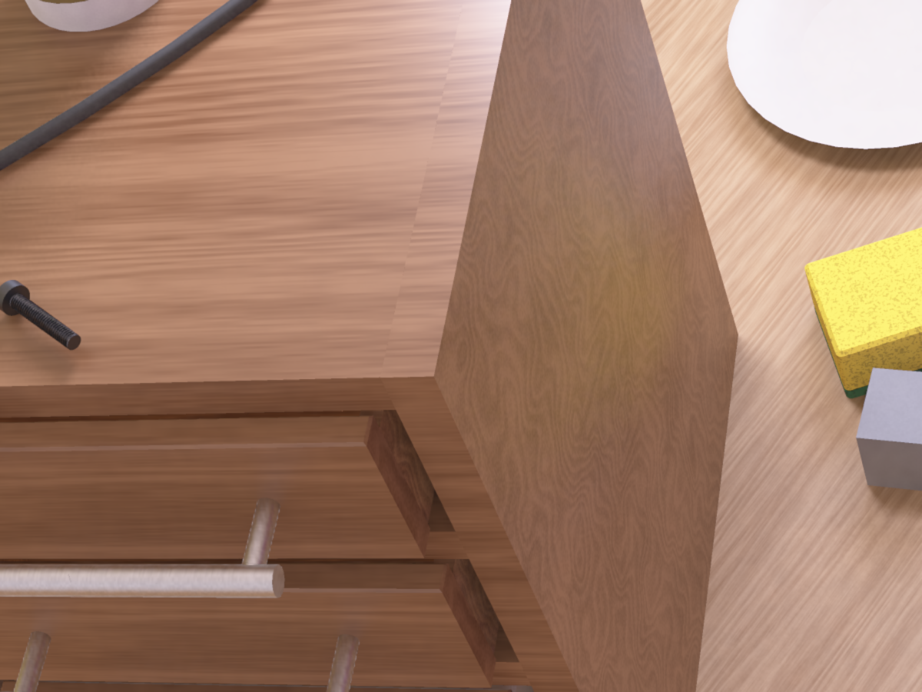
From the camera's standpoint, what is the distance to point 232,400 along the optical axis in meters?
0.794

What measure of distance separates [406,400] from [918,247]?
1.554 feet

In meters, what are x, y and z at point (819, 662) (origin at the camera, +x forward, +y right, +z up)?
(1.102, 0.162, -0.143)

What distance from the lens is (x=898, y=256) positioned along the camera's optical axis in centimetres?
118.1

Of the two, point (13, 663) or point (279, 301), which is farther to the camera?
point (13, 663)

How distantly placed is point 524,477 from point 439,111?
132 mm

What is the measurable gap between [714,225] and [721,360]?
4.40 inches

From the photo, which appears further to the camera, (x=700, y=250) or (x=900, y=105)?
(x=900, y=105)

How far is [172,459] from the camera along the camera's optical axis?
80.7cm

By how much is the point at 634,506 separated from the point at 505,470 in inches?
7.23

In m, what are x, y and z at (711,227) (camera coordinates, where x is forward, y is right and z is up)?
(1.272, 0.130, 0.062)

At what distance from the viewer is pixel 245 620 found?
890mm

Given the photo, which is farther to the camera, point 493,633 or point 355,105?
point 493,633

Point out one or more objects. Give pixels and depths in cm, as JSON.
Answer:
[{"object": "bolt", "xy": [34, 314], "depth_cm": 81.5}]

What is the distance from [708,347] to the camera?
1.155m

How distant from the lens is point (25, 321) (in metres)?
0.825

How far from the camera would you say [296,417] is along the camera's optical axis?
2.607 ft

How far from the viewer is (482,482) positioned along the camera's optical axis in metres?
0.809
